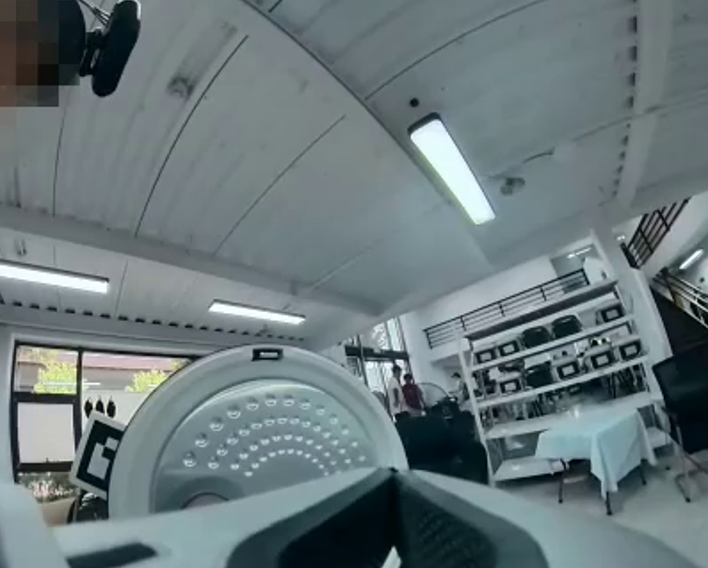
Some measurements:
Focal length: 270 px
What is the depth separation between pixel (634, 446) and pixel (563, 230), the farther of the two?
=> ~5.7 feet.
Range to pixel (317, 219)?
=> ~8.0 feet.
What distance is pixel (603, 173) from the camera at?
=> ~6.9 feet.
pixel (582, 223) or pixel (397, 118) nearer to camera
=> Pixel (397, 118).
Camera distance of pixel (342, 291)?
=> ~12.2 feet.
